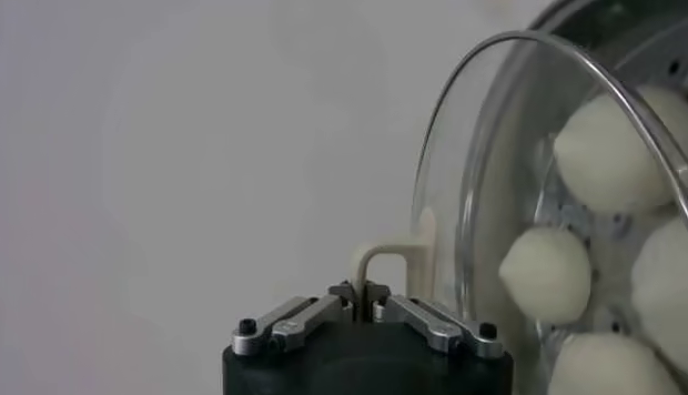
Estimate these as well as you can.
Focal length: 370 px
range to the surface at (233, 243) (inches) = 19
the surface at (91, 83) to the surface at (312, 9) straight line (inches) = 12
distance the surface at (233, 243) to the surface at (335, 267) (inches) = 5
